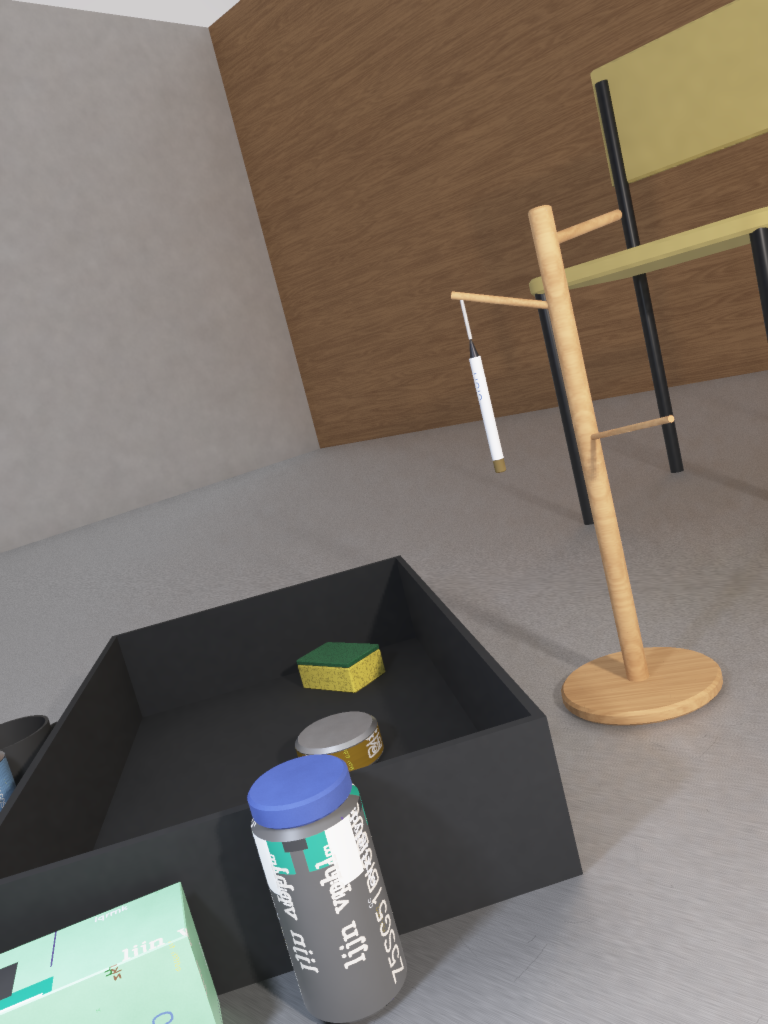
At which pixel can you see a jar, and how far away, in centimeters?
[327,888], 47.9 centimeters

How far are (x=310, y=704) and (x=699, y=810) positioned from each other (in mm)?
510

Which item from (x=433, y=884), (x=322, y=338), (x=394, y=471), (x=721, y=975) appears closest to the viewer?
(x=721, y=975)

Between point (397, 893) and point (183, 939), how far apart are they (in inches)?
6.00

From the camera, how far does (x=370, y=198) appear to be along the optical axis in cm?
436.0

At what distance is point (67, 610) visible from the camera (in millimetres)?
2022

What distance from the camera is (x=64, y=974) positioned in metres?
0.466

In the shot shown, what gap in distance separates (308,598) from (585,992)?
70.6cm

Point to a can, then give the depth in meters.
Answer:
[343, 739], 0.805 meters

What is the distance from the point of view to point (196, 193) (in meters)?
4.668

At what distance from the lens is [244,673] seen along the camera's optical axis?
113.1 centimetres

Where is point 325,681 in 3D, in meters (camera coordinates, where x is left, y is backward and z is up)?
(0.073, -1.039, -0.211)

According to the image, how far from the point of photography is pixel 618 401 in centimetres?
352.7

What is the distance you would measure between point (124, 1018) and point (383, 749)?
1.301ft

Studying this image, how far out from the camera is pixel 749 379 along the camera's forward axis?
3131 mm

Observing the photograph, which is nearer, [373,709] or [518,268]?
[373,709]

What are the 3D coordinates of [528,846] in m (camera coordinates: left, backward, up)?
(-0.099, -0.571, -0.229)

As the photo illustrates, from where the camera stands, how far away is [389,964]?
19.76 inches

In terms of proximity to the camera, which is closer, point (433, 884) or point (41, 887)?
point (41, 887)
